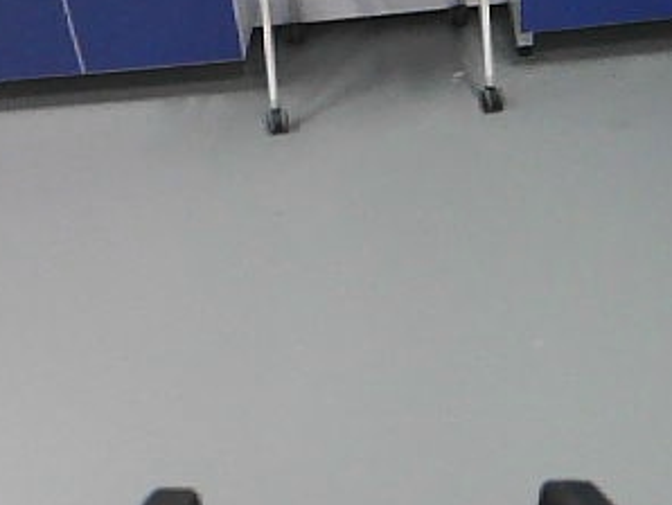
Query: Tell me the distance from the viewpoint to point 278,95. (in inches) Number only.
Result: 100.7
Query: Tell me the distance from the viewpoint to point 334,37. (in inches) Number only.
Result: 117.1
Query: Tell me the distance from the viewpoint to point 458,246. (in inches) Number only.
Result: 80.6
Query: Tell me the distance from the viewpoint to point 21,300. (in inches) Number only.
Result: 82.1
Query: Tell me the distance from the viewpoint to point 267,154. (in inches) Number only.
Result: 96.7
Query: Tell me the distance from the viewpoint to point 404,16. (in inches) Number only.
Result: 119.6
